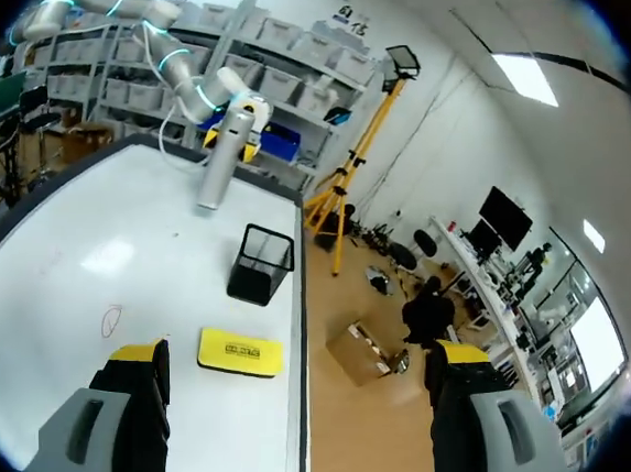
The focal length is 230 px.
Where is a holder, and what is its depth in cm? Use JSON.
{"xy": [262, 263], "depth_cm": 30.6}
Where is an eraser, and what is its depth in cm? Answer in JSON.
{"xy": [240, 352], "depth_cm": 26.3}
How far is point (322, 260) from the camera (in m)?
1.951
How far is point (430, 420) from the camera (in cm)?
109.0
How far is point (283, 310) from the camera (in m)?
0.382
